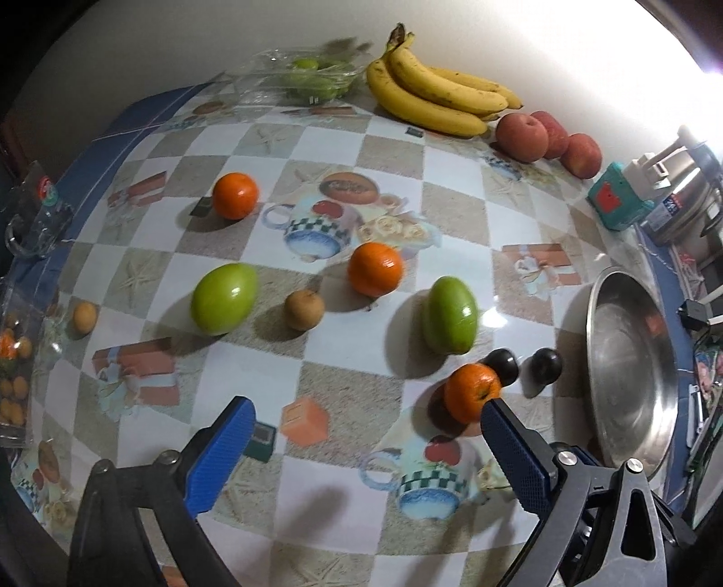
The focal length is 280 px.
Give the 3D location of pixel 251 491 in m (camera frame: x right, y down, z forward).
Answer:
(-0.070, 0.106, 0.136)

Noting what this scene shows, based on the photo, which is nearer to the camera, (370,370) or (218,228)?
(370,370)

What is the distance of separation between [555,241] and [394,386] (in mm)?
231

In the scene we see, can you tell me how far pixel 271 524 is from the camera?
0.424ft

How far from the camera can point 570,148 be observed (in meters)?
0.281

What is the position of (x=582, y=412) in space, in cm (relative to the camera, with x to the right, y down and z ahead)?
(18.8, 8.2, 17.8)

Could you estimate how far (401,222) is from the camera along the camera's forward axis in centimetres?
21.7

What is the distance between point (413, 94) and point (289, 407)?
1.169 ft

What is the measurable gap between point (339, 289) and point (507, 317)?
5.19 inches

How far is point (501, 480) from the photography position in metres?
0.155

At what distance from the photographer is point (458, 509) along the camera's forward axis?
0.476 feet

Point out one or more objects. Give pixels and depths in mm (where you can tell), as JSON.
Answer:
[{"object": "teal box", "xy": [617, 199]}, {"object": "small brown fruit", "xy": [304, 309], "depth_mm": 160}, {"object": "steel pot", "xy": [692, 199]}]

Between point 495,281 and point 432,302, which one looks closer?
point 432,302

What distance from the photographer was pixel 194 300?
14.2cm

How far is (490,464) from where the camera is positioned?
0.159 meters

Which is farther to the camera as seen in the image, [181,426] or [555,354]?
[555,354]

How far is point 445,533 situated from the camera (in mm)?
138

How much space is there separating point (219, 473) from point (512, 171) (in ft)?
1.242
